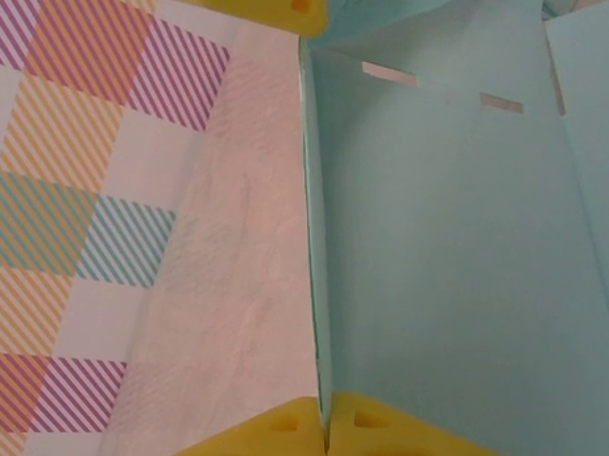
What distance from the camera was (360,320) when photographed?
0.387 ft

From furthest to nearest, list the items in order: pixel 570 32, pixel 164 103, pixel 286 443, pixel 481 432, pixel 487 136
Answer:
pixel 164 103 → pixel 570 32 → pixel 487 136 → pixel 481 432 → pixel 286 443

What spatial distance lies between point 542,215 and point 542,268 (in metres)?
0.019

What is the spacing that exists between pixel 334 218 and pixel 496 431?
6.8 cm

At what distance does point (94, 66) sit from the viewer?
47.2cm

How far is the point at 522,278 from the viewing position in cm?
15.1

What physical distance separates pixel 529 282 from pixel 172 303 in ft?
1.324

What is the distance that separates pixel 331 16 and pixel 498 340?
9.8cm

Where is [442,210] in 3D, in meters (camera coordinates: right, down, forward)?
(0.039, -0.005, 0.144)

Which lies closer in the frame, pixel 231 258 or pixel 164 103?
pixel 231 258

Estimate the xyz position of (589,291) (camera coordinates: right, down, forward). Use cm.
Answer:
(9.4, 2.1, 16.6)

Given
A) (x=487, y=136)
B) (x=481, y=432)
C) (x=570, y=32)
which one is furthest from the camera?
(x=570, y=32)

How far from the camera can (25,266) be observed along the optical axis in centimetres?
49.5

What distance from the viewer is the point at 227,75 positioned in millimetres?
510

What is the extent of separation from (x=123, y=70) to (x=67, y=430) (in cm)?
38.3

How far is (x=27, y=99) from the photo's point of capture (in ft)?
1.494

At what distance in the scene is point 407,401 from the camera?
116 mm

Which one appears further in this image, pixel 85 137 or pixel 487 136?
pixel 85 137

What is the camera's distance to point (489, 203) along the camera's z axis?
154mm

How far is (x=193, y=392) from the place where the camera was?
1.400 feet

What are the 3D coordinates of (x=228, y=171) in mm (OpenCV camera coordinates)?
(-67, -50, 461)

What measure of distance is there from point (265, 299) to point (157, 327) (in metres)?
0.201

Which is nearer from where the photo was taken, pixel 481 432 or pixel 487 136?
pixel 481 432
